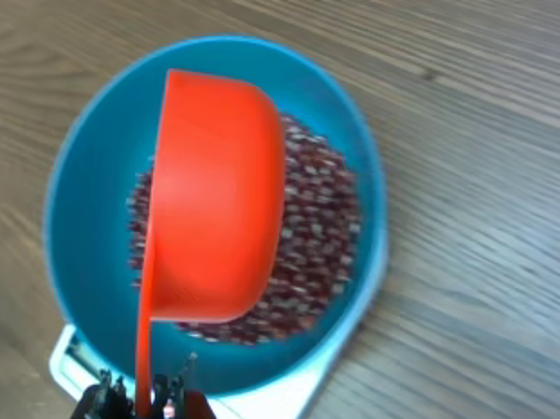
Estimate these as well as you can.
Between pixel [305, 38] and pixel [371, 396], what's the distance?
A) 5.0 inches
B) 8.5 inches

B) 8.5 inches

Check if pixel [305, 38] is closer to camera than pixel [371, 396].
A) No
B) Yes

A) No

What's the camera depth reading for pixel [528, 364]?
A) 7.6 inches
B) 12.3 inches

B) 12.3 inches

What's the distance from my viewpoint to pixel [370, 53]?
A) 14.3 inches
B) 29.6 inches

A) 14.3 inches

